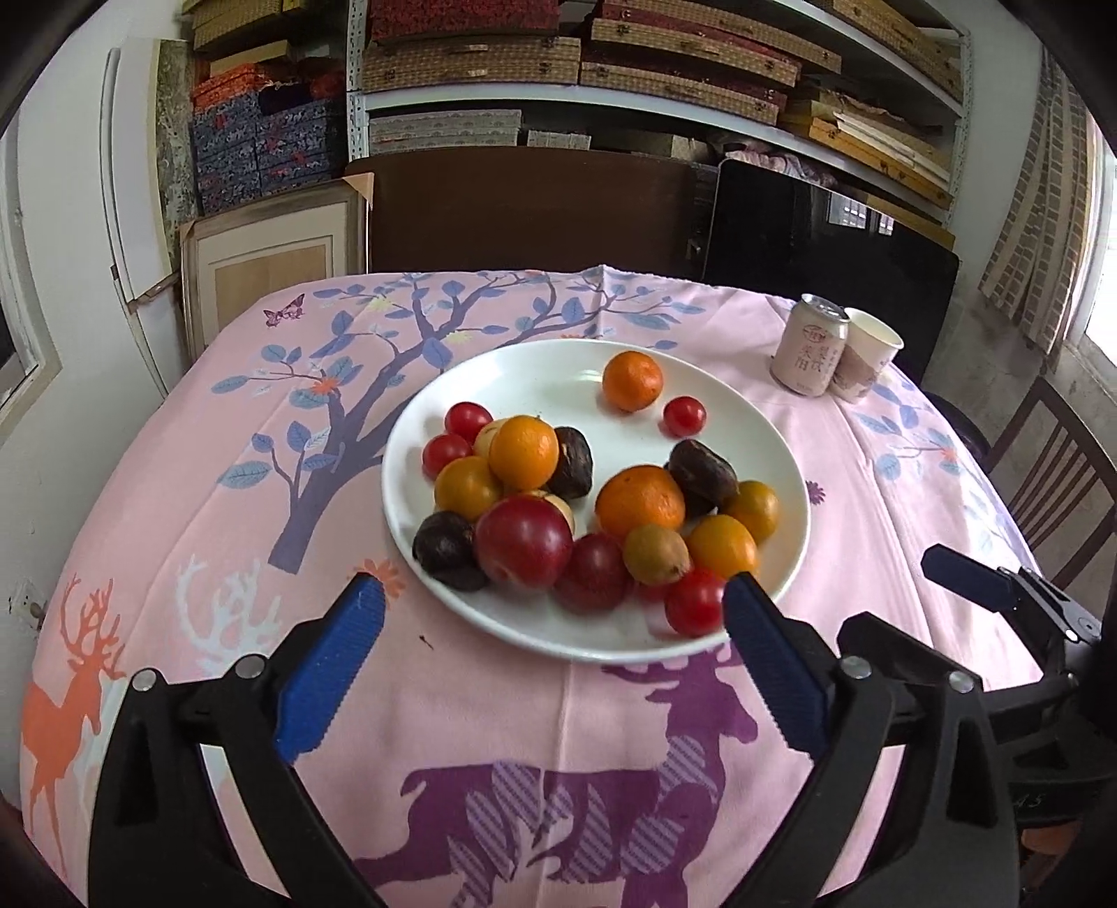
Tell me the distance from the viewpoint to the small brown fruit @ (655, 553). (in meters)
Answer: about 0.17 m
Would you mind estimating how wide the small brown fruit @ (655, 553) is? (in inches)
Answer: about 1 in
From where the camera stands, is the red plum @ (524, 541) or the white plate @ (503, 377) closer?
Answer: the red plum
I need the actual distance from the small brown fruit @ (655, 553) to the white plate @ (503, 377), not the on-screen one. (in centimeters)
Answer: about 19 cm
